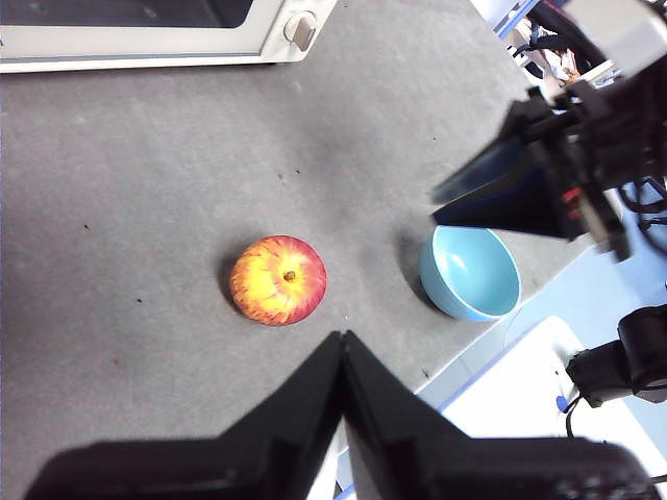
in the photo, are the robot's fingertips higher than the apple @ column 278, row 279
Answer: No.
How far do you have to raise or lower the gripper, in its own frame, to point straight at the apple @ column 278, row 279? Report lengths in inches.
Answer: The gripper's vertical error to the apple @ column 278, row 279, expressed in its own frame, is 3.3in down.
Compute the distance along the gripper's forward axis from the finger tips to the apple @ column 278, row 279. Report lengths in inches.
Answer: Depth-wise, along the approach, the apple @ column 278, row 279 lies in front of the fingers by 9.5in.
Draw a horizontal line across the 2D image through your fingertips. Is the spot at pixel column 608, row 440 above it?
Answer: No.
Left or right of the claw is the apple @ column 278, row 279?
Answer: With respect to the fingers, the apple @ column 278, row 279 is located on the left.
